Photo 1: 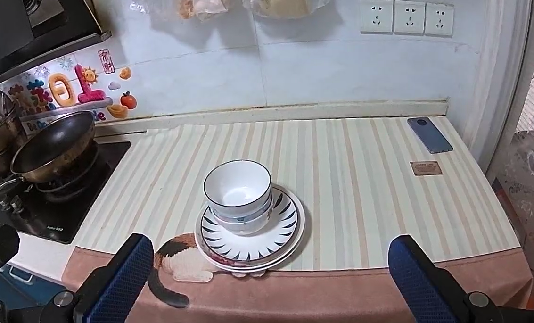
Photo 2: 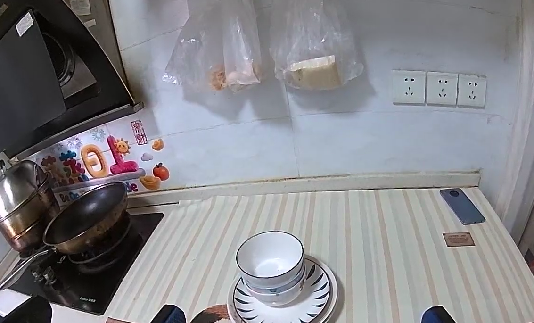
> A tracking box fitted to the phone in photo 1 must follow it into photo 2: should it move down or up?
down
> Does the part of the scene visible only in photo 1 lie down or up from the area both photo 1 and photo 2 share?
down
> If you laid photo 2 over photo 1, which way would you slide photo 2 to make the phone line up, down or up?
up
